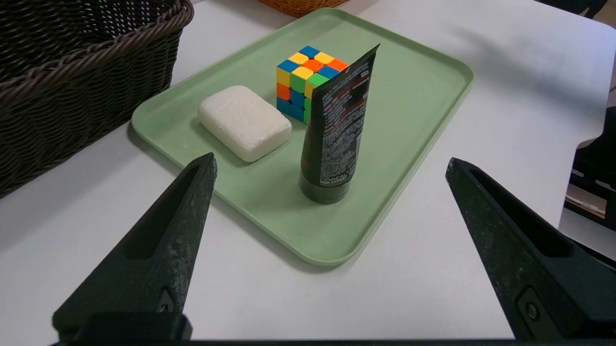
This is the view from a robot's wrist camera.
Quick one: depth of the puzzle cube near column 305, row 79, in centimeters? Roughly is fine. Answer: 30 centimeters
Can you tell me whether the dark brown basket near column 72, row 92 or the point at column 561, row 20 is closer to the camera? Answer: the dark brown basket near column 72, row 92
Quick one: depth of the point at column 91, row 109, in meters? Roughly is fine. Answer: 0.27 meters
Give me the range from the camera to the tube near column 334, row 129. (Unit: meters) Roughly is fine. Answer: 0.22 meters
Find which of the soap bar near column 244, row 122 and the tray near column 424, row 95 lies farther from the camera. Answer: the tray
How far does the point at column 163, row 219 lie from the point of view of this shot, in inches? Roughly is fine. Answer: 3 inches
